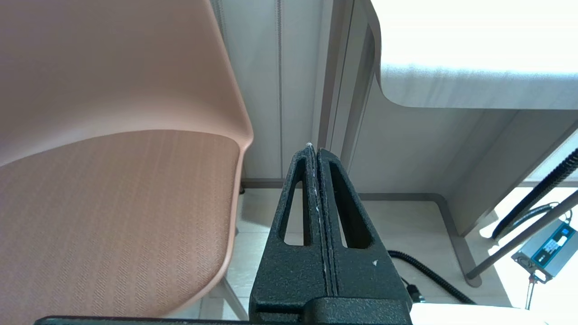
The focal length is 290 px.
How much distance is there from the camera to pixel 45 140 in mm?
524

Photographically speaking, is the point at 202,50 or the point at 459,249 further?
the point at 459,249

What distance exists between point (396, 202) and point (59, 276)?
952mm

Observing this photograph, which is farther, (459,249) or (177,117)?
(459,249)

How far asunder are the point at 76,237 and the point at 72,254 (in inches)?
1.00

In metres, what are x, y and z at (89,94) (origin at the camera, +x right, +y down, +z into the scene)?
(-0.360, -0.129, 0.519)

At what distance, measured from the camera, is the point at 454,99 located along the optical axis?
0.314 meters

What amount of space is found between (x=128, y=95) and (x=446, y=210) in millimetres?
998

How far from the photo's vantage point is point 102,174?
0.480 m

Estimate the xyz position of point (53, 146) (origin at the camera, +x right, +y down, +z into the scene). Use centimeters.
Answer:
(-43.6, -3.7, 53.2)

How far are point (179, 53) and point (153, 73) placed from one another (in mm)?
63

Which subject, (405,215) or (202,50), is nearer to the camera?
(202,50)

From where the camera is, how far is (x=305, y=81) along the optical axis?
2.364ft

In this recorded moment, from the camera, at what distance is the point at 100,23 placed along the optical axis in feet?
1.499

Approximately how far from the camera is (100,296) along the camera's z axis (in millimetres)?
364

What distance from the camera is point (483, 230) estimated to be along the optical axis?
965mm

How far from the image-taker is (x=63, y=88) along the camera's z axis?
501 mm

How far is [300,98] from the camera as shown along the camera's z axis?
2.498 ft

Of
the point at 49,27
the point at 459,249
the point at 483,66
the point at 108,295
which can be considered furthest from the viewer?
the point at 459,249

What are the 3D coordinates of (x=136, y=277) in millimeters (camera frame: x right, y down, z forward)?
(-201, 144, 377)

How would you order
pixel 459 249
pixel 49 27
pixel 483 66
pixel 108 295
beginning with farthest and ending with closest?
pixel 459 249, pixel 49 27, pixel 108 295, pixel 483 66

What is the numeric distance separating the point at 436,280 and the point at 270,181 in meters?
0.606

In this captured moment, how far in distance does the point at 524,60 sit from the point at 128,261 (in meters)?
0.518
